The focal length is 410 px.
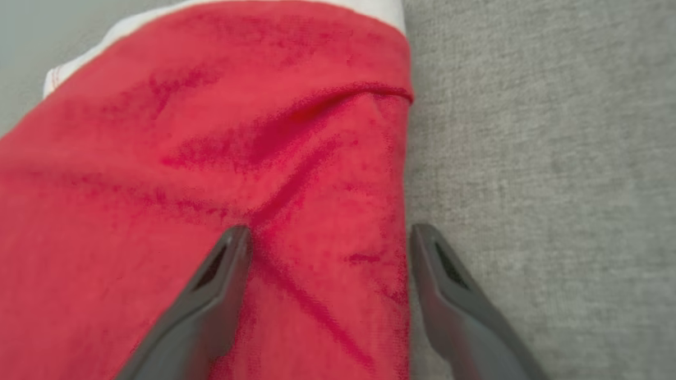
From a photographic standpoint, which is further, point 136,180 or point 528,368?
point 136,180

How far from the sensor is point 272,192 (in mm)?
101

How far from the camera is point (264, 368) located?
8.7cm

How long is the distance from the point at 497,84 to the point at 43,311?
12.9cm

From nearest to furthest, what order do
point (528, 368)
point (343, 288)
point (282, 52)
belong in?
point (528, 368) < point (343, 288) < point (282, 52)

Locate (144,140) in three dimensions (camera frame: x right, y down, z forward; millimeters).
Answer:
(-55, -14, 111)

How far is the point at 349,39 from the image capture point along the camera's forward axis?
0.106 m

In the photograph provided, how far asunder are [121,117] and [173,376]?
0.259 ft

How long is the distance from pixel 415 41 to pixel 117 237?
107 mm

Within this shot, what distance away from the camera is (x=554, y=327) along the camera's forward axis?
8.1cm

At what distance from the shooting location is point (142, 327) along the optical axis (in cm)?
8.9

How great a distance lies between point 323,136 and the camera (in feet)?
0.328

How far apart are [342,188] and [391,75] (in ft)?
0.105

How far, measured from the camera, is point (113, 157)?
10.9cm

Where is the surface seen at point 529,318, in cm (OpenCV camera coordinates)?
(3.9, 2.6, 8.4)

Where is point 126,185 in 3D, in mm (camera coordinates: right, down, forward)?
(-57, -1, 105)

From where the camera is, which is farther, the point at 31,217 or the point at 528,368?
the point at 31,217

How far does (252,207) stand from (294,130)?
0.022 meters

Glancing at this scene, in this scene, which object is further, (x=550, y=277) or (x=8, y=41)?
(x=8, y=41)

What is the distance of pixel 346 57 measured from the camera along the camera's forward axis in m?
0.105

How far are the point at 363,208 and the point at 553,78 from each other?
6.0 cm

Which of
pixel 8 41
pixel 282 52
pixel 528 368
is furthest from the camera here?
pixel 8 41

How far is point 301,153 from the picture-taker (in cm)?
10.1
